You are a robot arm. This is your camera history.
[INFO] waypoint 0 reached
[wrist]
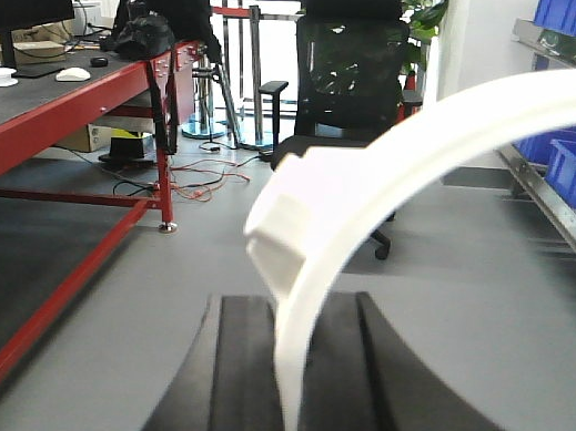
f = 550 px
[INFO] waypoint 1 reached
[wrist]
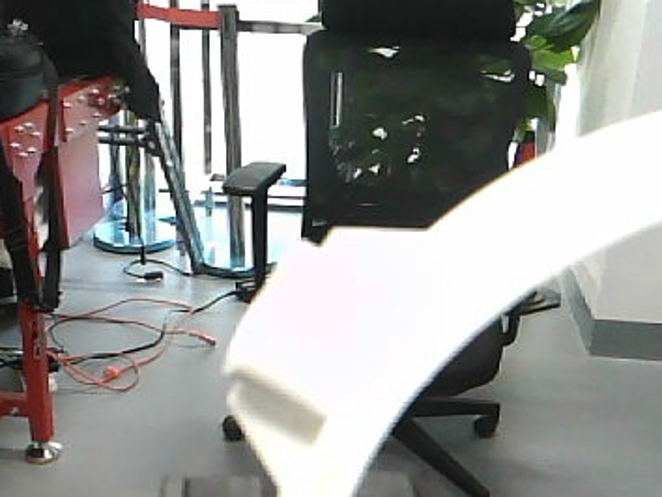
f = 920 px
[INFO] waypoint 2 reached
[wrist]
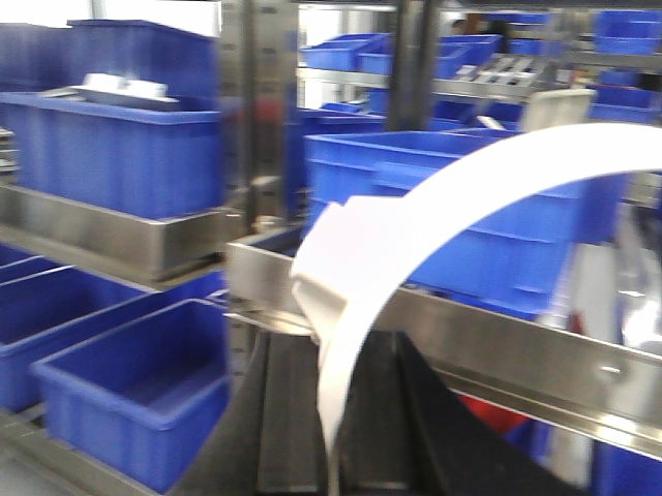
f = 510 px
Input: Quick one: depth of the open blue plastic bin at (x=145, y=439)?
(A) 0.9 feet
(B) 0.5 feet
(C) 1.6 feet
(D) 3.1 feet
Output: (D)
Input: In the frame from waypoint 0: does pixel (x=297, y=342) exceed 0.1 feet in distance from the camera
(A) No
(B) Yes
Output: (B)
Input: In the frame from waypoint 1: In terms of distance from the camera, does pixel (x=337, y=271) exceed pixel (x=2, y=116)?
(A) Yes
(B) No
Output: (B)
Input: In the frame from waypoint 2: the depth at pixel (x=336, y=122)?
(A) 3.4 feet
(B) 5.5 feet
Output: (A)
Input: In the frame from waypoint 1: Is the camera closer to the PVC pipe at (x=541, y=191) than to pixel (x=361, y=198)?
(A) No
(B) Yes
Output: (B)
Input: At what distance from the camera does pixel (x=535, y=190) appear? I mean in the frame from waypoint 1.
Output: 0.3 feet.
